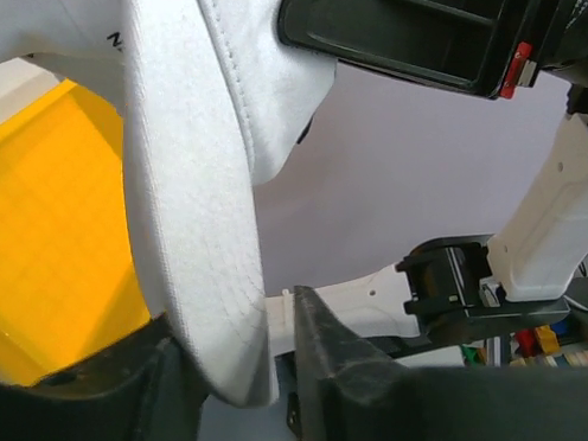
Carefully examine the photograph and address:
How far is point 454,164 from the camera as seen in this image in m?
0.71

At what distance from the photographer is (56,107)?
576 mm

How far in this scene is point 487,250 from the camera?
461 millimetres

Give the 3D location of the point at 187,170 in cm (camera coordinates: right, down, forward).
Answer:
(-2.6, -1.2, 11.3)

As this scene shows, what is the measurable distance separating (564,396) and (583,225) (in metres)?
0.38

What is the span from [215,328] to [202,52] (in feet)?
0.23

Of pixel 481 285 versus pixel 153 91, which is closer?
pixel 153 91

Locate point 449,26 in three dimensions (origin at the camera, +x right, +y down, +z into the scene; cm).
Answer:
(5.8, -7.2, 18.0)

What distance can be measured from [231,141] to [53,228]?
463mm

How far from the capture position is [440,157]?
27.75 inches

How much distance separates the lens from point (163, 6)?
0.11m

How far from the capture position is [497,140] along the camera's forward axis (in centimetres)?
68.2

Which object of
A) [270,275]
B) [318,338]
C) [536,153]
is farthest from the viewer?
[270,275]

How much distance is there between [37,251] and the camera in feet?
1.57

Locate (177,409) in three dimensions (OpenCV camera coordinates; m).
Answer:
(-0.026, 0.042, 0.099)

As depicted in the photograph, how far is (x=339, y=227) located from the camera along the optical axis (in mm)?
794

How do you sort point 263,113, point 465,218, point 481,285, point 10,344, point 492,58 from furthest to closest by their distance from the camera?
point 465,218, point 481,285, point 10,344, point 492,58, point 263,113

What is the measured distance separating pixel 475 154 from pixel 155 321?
67.2cm

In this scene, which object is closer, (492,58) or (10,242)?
(492,58)

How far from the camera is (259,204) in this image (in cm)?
77.7

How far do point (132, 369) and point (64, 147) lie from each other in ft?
1.85

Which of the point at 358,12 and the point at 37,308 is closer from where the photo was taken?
the point at 358,12

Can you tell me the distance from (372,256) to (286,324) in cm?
38.2
